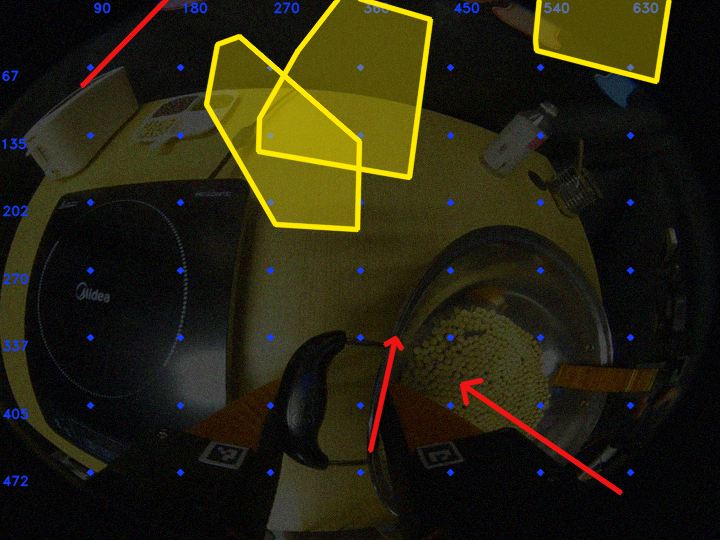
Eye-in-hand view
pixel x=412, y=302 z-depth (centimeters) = 13.6
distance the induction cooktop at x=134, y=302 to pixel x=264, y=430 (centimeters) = 16.2
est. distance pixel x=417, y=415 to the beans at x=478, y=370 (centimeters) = 13.5
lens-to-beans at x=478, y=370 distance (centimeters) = 20.1
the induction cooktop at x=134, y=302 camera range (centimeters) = 14.6
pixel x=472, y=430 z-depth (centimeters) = 8.1
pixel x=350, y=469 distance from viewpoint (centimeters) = 17.0
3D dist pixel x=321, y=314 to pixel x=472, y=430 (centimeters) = 17.0
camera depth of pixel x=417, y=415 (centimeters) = 9.8
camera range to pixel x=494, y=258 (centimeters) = 19.0
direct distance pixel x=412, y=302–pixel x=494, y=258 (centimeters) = 10.4
